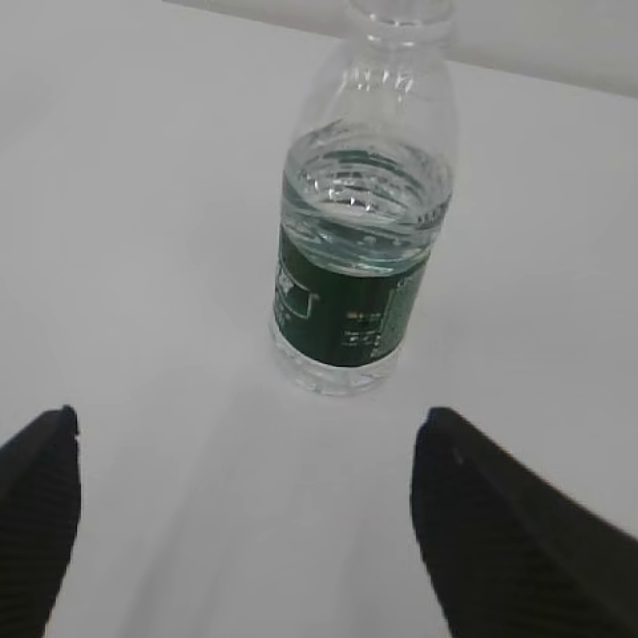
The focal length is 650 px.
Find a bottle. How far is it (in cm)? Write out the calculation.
Location: (360, 253)
Opposite edges: (282, 188), (449, 201)
Apparent span = √((449 − 282)² + (201 − 188)²) = 168 px
Physical span ≈ 5.7 cm
Depth = focal length × physical span ÷ apparent span = 650 × 5.7 ÷ 168 = 22.1 cm
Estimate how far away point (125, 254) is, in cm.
34.2
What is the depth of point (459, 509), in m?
0.10
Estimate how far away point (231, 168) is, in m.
0.39
